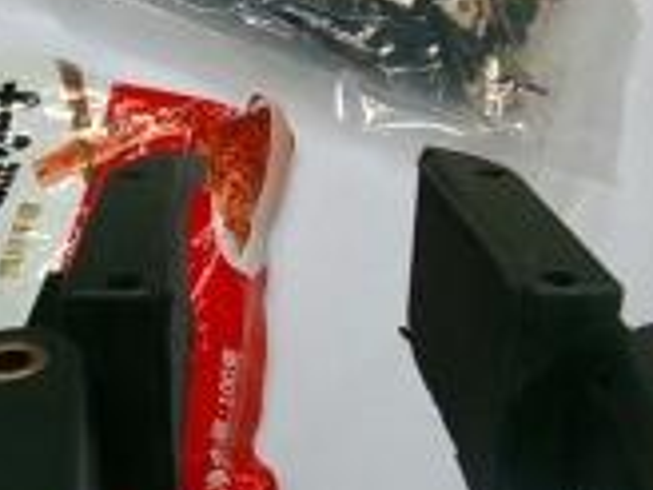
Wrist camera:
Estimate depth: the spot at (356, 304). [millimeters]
253
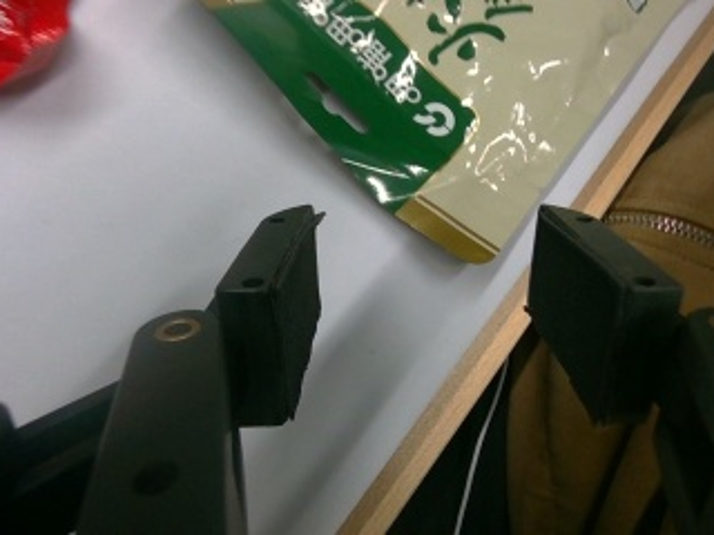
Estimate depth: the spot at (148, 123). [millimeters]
140
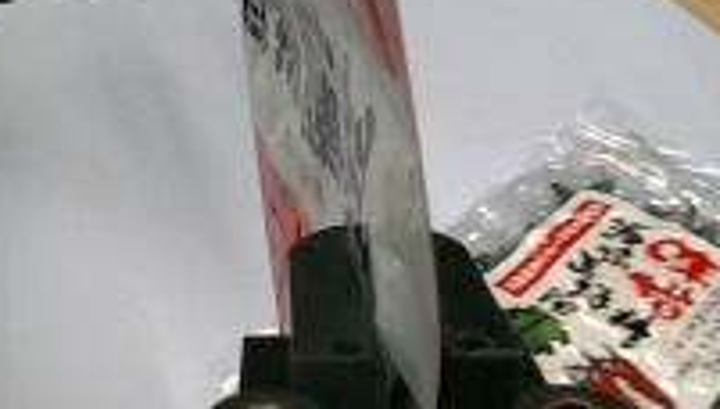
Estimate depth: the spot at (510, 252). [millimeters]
352
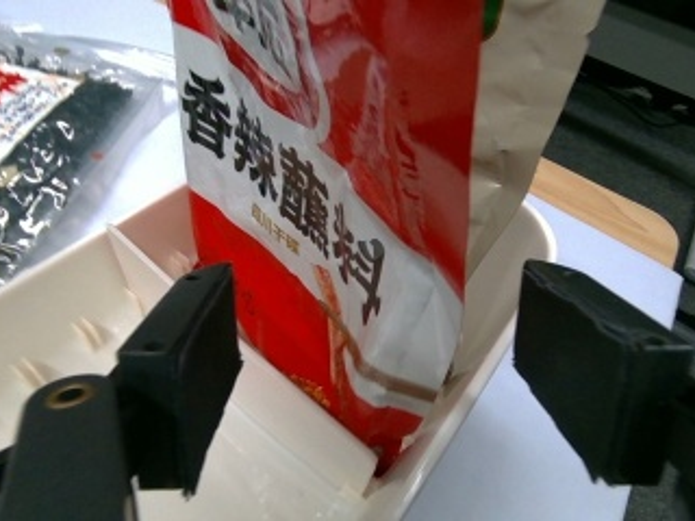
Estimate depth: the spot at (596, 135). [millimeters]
1603
